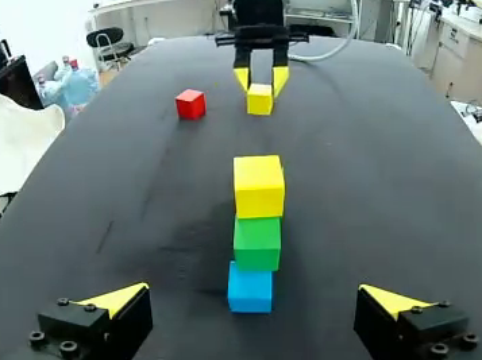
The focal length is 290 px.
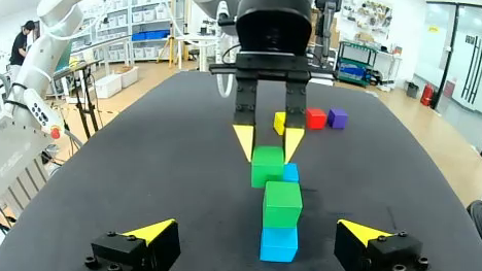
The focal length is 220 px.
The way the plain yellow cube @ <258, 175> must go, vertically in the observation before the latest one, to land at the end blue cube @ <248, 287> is down.
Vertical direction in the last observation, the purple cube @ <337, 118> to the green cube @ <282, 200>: down.
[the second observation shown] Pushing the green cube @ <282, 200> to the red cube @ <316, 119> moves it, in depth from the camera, farther
